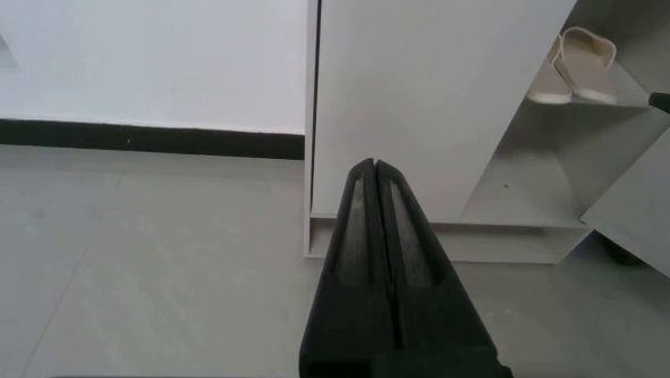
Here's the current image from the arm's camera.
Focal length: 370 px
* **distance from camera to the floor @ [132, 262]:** 57 centimetres
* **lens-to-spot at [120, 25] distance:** 54 centimetres
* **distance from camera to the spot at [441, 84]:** 35 centimetres
